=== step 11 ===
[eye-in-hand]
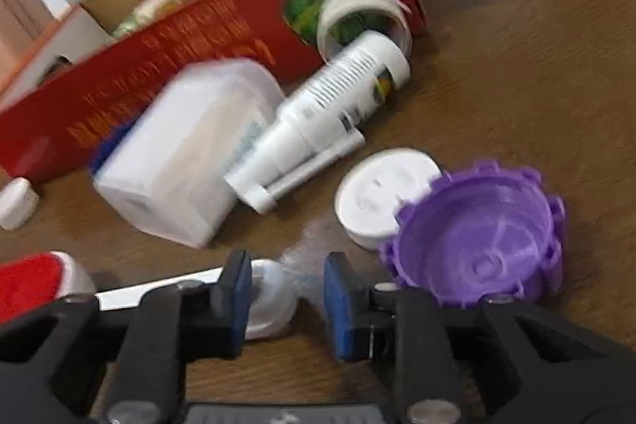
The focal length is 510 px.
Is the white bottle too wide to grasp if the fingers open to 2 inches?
no
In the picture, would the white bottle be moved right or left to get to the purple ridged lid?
right
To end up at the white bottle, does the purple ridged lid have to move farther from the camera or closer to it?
farther
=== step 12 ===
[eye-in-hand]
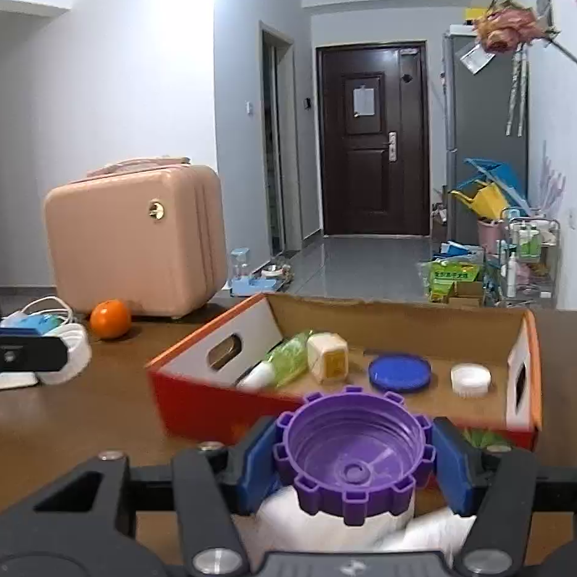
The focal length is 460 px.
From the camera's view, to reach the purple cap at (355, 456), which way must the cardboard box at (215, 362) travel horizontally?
right
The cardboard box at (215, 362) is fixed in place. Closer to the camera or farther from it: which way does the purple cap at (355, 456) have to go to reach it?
farther
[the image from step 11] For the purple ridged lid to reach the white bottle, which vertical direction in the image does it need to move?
up
